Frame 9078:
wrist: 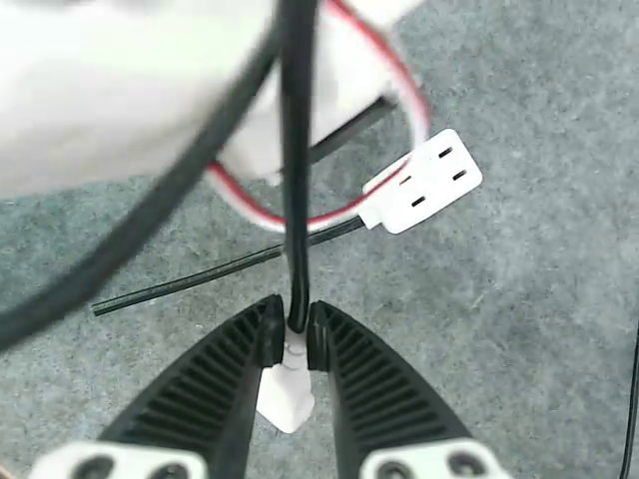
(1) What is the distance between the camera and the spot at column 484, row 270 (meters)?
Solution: 0.228 metres
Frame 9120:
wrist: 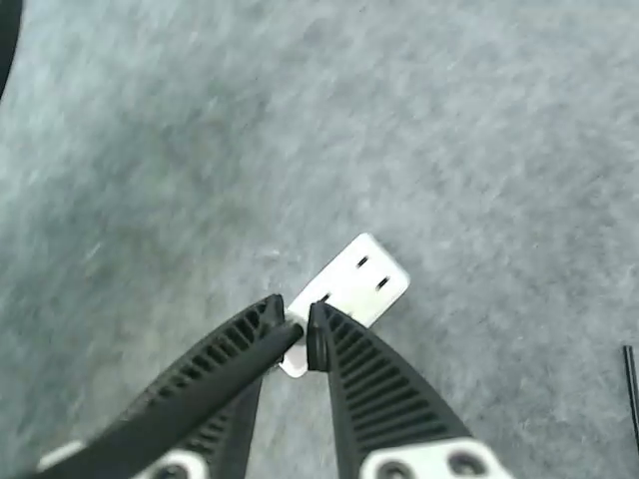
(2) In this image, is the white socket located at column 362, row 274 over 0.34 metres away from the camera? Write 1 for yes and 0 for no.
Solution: 0
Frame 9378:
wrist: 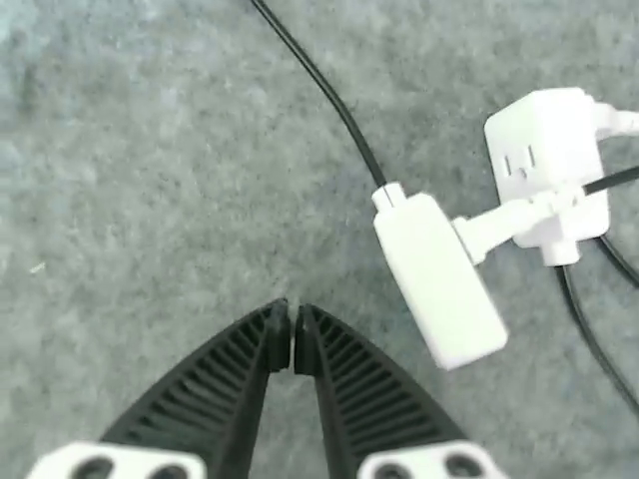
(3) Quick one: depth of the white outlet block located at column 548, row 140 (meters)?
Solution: 0.144 metres
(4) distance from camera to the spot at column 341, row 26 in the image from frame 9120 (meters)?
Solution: 0.227 metres
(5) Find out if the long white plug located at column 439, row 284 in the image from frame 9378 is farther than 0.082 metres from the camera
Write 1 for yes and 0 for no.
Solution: 1
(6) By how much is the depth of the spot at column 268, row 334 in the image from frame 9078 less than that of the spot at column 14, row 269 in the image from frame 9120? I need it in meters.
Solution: 0.085 metres
